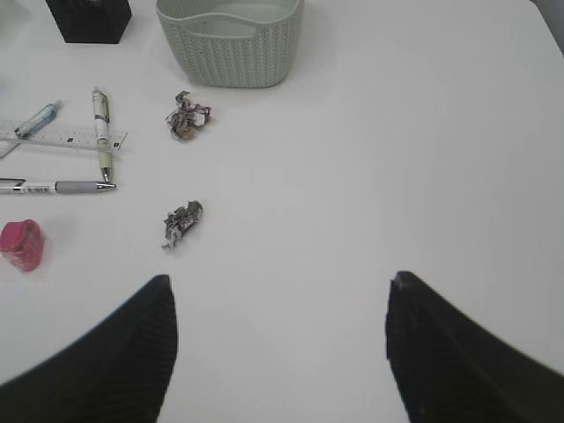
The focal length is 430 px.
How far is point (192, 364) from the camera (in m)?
0.328
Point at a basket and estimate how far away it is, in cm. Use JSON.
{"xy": [231, 40], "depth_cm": 44.6}
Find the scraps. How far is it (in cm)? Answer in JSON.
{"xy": [181, 219], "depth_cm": 38.8}
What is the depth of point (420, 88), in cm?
50.3
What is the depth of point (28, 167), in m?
0.448
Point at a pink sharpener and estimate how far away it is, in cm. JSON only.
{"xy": [20, 244], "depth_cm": 36.0}
